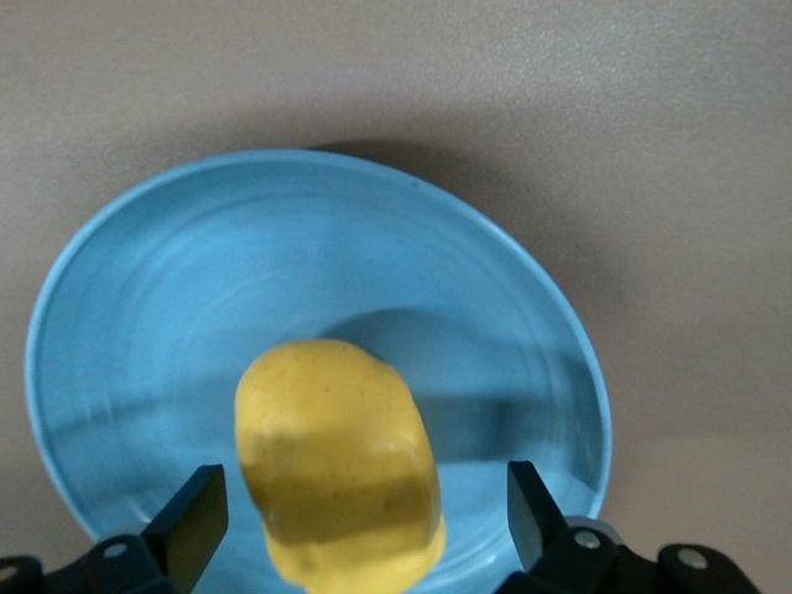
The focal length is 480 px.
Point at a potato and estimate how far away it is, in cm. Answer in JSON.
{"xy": [337, 460], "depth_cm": 13.2}
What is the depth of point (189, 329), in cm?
16.8
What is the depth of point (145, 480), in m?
0.187
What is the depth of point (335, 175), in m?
0.138
